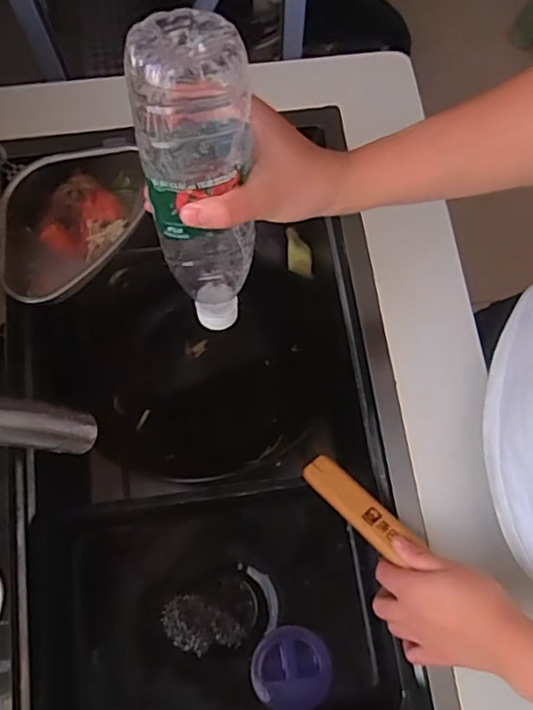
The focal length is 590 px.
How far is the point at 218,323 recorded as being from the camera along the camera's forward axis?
47.2 cm

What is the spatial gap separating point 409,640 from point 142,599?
320mm

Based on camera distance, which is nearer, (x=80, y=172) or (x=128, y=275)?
(x=80, y=172)

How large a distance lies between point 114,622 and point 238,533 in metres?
0.170

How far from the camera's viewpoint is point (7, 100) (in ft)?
2.238

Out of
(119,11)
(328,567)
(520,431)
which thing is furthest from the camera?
(119,11)

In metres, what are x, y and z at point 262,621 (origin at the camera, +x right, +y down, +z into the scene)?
(-0.005, 0.302, 0.663)

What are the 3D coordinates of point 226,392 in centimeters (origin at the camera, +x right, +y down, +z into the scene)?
(-5.3, 5.0, 77.1)

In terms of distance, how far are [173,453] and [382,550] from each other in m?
0.296

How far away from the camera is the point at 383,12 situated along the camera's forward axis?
134.0 centimetres

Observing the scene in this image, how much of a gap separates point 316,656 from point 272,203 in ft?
1.564

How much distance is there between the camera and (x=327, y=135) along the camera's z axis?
2.195ft

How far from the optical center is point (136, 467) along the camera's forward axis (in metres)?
0.691

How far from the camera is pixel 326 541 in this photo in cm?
65.6

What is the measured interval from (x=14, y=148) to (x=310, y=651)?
2.071ft

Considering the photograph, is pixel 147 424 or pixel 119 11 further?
pixel 119 11

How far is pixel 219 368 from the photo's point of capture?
31.63 inches

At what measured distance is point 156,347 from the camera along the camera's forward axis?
31.98 inches

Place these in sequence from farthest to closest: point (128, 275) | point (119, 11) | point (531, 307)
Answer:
point (119, 11) → point (128, 275) → point (531, 307)

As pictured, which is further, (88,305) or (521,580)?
(88,305)

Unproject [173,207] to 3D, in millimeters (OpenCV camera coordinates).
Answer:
(-56, -89, 358)

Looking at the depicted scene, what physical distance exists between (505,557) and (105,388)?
0.509 metres

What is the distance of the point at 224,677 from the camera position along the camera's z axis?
0.632 m
